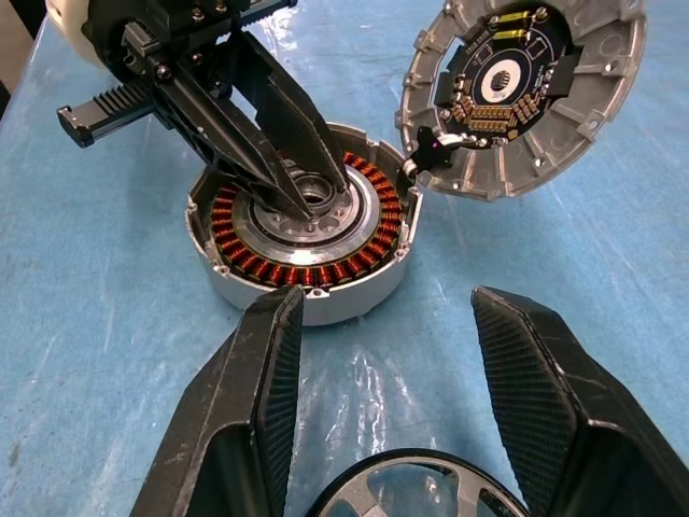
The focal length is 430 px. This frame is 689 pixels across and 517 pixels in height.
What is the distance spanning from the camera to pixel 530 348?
0.245 ft

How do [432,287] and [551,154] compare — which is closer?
[551,154]

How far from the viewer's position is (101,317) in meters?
0.182

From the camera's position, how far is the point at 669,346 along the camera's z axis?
178 mm

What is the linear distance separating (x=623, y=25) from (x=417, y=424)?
147 millimetres

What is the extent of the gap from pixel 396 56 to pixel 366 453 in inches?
10.33

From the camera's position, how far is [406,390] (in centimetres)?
16.5

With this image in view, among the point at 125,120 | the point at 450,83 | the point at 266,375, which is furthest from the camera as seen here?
the point at 450,83

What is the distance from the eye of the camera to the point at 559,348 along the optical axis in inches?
2.85

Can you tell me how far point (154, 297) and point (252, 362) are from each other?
13.5 cm

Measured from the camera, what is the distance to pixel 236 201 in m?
0.176

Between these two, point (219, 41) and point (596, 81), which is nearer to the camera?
point (596, 81)

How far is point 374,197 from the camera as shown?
17.9 centimetres

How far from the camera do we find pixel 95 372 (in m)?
0.168

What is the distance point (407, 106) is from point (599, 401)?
15.5cm

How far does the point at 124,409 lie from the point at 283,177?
10.7 cm

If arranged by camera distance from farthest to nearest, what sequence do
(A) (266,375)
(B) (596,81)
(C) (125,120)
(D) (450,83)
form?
1. (D) (450,83)
2. (C) (125,120)
3. (B) (596,81)
4. (A) (266,375)

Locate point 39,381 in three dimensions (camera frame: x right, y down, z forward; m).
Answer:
(-0.118, 0.049, 0.166)

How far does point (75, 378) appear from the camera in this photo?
0.546ft

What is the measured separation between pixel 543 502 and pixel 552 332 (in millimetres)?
28

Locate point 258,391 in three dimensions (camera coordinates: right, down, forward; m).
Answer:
(-0.013, 0.020, 0.065)

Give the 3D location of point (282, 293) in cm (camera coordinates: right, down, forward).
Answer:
(-1.3, 0.8, 9.6)

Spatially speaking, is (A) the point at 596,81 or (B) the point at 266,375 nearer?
(B) the point at 266,375
